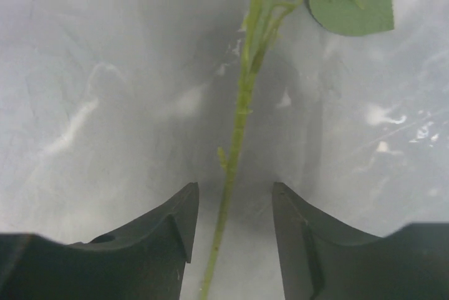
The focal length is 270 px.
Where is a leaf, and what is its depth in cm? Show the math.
Position in the image: (347, 20)
Endpoints: (314, 18), (393, 18)
Span in the image = 393 - 314 = 79 px
Real span: about 3.4 cm
Depth = focal length * real span / span in the image = 270 * 3.4 / 79 = 11.6 cm
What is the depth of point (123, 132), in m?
0.148
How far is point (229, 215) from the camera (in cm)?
16.0
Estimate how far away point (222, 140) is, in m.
0.145
